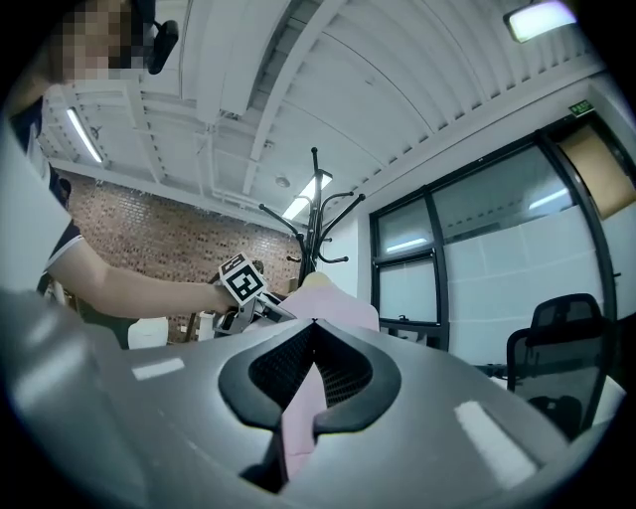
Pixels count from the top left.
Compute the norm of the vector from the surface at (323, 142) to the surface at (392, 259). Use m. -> About 1.706 m apart.
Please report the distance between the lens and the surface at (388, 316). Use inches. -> 69.5 in.
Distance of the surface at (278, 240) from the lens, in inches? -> I'd estimate 118.5 in.
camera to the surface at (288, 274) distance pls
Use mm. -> 2945 mm.
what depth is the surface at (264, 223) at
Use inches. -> It's roughly 109.9 in from the lens.
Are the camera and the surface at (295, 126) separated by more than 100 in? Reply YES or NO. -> NO
